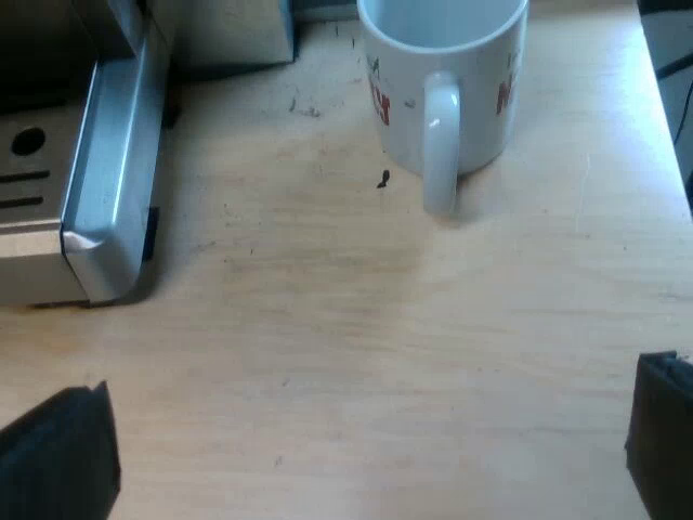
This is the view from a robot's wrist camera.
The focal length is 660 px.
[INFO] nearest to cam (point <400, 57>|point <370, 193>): point <400, 57>
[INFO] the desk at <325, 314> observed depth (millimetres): 356
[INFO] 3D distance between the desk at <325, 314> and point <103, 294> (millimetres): 119
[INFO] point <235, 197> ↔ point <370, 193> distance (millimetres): 82
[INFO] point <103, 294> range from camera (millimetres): 357
